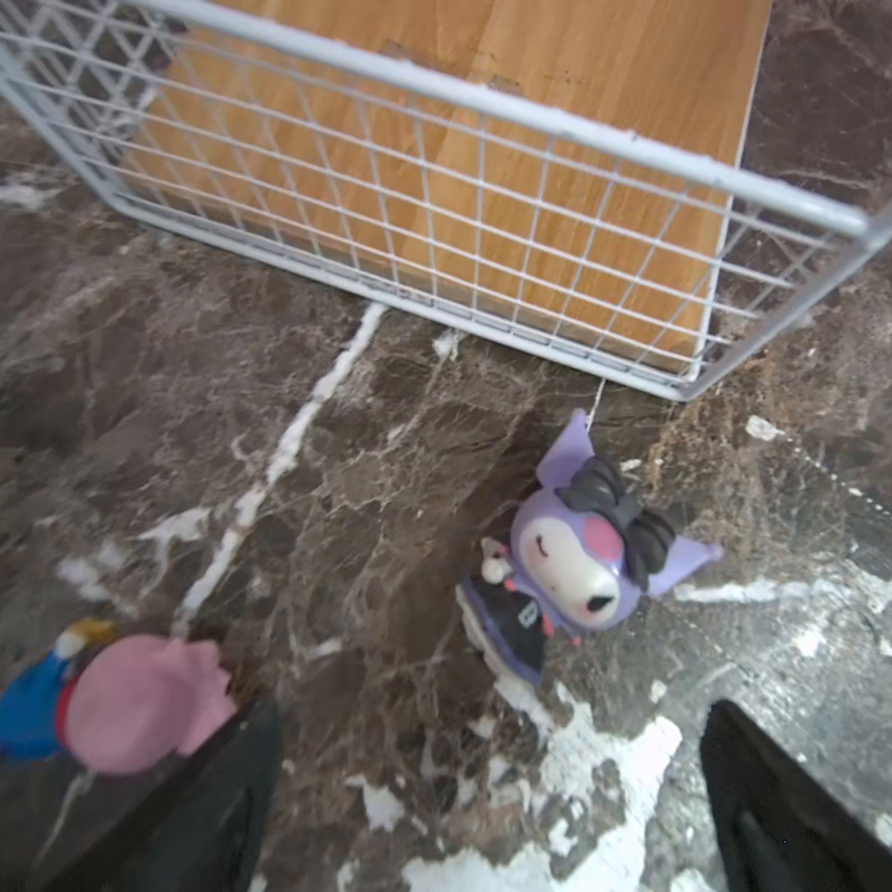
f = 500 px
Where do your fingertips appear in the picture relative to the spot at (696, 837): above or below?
above
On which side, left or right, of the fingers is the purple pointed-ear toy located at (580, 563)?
right
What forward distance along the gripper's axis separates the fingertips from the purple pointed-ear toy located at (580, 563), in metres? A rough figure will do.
0.03 m
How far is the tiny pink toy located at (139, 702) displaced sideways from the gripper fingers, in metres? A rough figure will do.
0.08 m left
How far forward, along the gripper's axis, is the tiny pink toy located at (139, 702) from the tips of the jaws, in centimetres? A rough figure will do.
2 cm
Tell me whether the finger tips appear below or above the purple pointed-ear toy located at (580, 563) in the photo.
below
